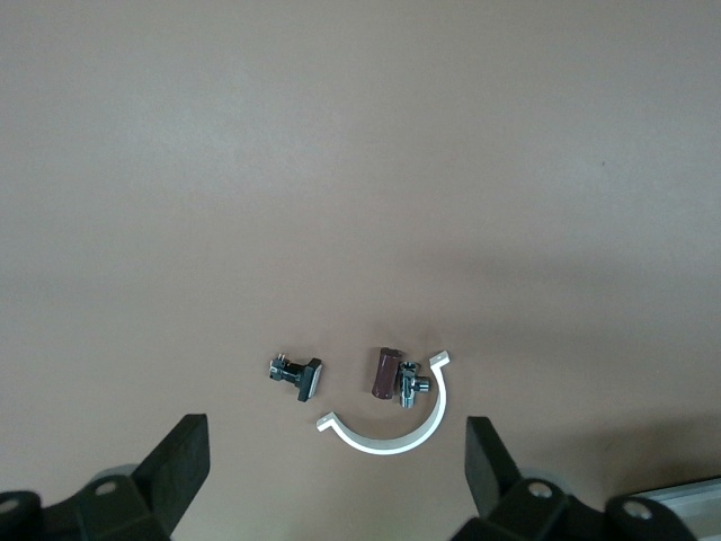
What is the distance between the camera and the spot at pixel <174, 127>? 53.3 cm
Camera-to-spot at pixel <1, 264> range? 56.8 cm
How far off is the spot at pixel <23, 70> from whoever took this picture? 52.3 cm
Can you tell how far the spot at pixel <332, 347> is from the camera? 58.2 cm
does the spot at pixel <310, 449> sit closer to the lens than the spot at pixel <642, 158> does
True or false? False
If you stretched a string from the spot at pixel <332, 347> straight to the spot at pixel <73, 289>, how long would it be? 35.2 cm
